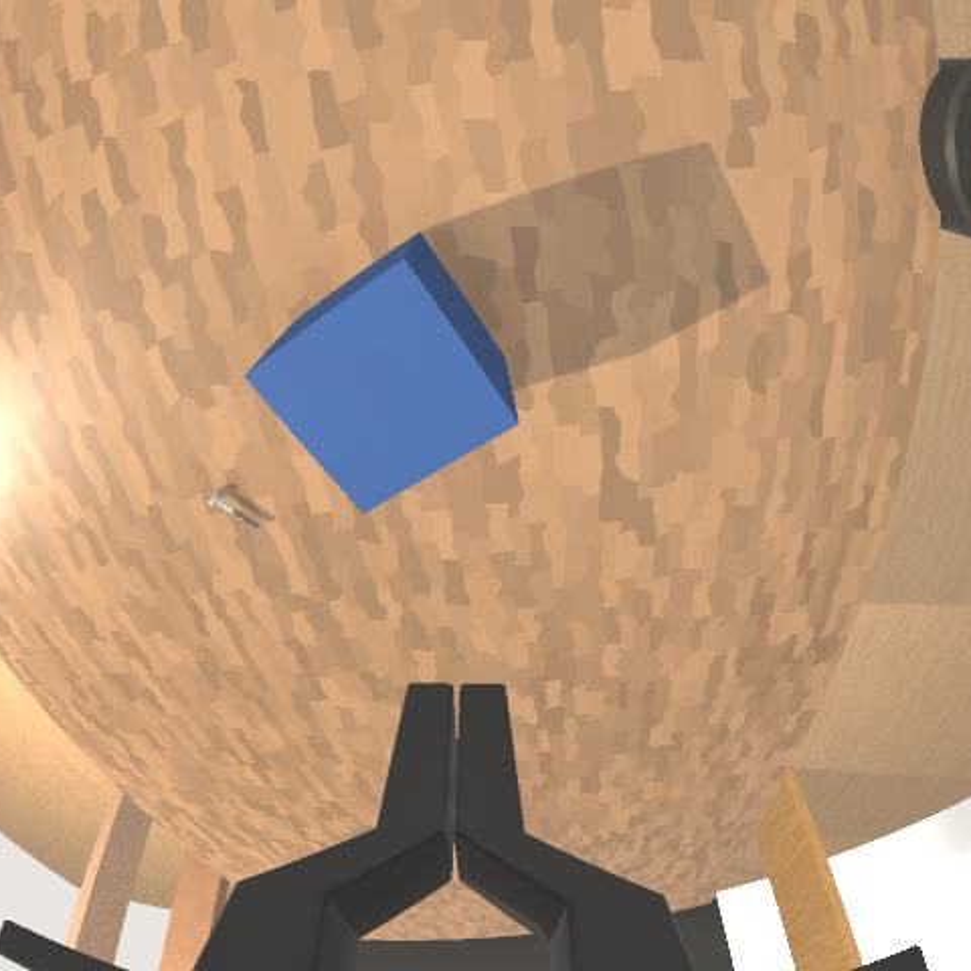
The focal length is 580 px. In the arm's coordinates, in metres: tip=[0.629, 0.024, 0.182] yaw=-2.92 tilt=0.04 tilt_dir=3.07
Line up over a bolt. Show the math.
Bolt: at (233, 510)
Where the gripper would land: (458, 448)
Gap right in the image ~ -0.104 m
Gap up in the image ~ -0.058 m
Image right, in the arm's axes = (cos(yaw), sin(yaw)) = (cos(-2.92), sin(-2.92)) = (-0.976, -0.220)
Image up, in the arm's axes = (-sin(yaw), cos(yaw)) = (0.220, -0.976)
Move = gap right * image right + gap up * image up = -0.104 * (-0.976, -0.220) + (-0.058) * (0.220, -0.976) = (0.089, 0.079) m
New position = tip + move = (0.629, 0.024) + (0.089, 0.079) = (0.718, 0.103) m
Distance to move = sqrt(0.089**2 + 0.079**2) = 0.119 m
Already lined up (within 0.02 m)? 0.119 >= 0.02, so no
